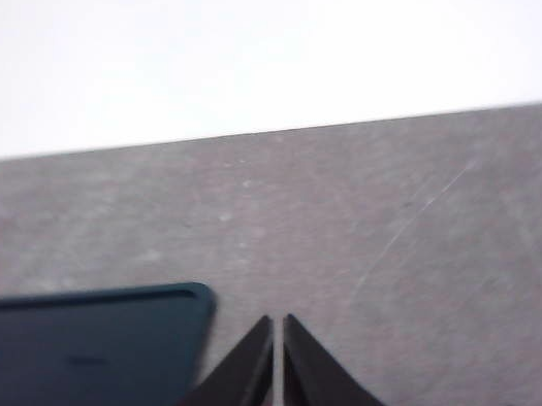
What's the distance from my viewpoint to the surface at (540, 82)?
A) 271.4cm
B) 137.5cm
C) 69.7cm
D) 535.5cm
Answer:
C
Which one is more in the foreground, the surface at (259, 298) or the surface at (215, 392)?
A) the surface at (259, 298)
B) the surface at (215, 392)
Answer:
B
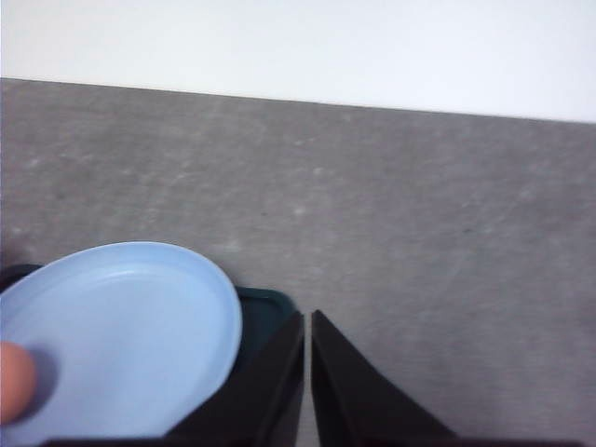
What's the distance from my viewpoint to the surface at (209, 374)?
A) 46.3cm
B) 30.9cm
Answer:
B
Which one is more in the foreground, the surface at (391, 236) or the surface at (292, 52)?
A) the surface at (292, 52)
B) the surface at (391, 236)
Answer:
B
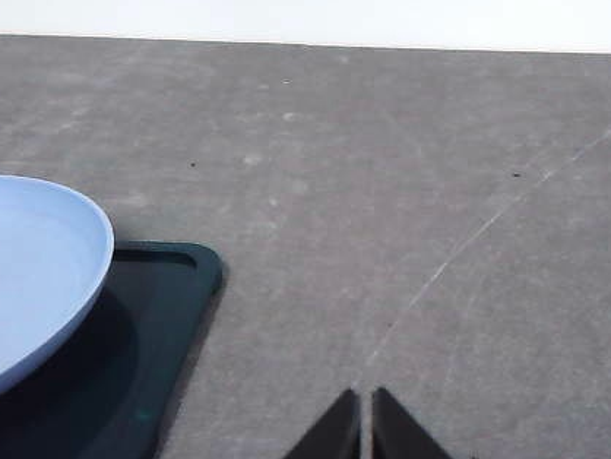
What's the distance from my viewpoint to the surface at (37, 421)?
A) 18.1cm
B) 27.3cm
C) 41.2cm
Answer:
B
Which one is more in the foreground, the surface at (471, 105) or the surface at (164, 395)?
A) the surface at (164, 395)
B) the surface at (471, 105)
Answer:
A
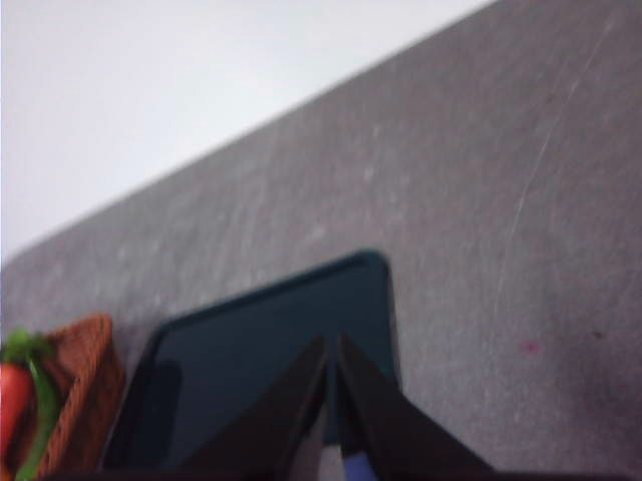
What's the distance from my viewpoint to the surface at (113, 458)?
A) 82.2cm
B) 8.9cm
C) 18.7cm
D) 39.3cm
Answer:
D
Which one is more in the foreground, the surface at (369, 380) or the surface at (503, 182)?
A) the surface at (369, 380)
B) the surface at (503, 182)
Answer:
A
